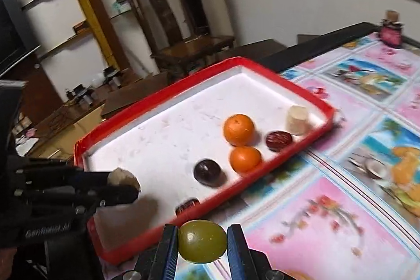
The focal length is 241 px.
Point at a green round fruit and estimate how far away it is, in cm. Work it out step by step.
Pixel: (202, 240)
Opposite edges: (202, 219), (202, 263)
Apparent size = 263 - 219 = 44 px
Physical size ~ 2.3 cm
Depth = focal length * physical size / apparent size = 241 * 2.3 / 44 = 12.6 cm
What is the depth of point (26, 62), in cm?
140.9
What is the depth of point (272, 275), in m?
0.079
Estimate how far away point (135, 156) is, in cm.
31.0
